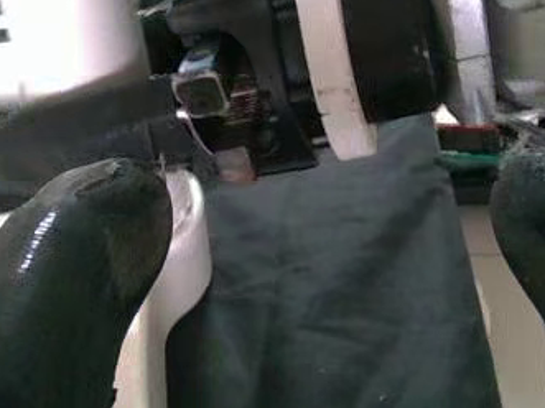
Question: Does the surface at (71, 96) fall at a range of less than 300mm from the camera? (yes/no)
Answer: yes

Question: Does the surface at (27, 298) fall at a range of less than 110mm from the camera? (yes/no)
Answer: yes

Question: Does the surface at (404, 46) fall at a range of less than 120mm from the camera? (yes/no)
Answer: no

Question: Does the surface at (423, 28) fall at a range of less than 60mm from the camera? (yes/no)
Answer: no

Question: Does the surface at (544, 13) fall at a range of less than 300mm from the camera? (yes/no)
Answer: yes

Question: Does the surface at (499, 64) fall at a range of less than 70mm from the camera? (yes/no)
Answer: no

